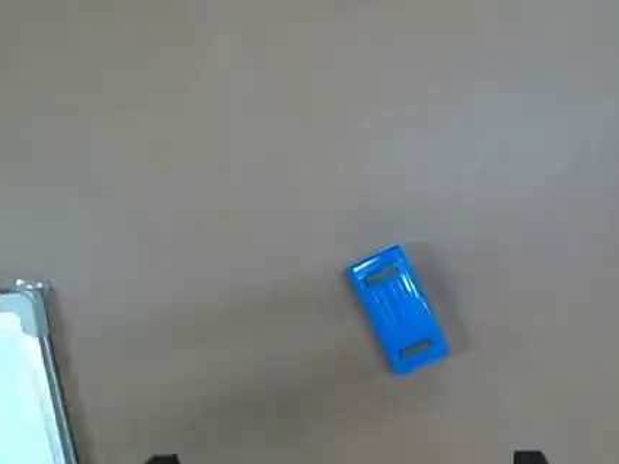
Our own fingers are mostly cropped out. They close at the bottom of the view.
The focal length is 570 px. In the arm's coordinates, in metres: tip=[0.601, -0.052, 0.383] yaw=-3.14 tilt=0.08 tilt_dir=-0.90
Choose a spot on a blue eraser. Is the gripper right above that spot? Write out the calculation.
Blue eraser: pixel (383, 278)
Where the gripper would land: (393, 300)
Error right in the image ≈ -0.009 m
Error up in the image ≈ 0.019 m
Image right, in the arm's axes = (cos(yaw), sin(yaw)) = (cos(-3.14), sin(-3.14)) = (-1.000, -0.002)
Image up, in the arm's axes = (-sin(yaw), cos(yaw)) = (0.002, -1.000)
Move = error right × image right + error up × image up = -0.009 × (-1.000, -0.002) + 0.019 × (0.002, -1.000) = (0.009, -0.019) m
Goal = tip + move = (0.601, -0.052) + (0.009, -0.019) = (0.610, -0.071) m
Distance to move = √(0.009² + (-0.019)²) = 0.021 m
Lined up (within 0.02 m)? 0.021 ≥ 0.02, so no
